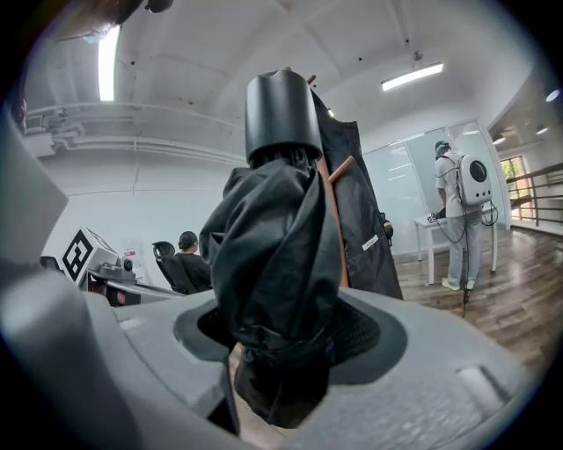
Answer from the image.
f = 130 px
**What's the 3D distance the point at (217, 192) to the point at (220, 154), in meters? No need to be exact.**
0.90

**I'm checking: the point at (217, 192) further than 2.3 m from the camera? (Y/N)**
Y.

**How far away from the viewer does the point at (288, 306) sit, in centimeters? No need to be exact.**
7

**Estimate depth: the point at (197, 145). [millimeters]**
2305

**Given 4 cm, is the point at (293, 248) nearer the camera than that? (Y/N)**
N.

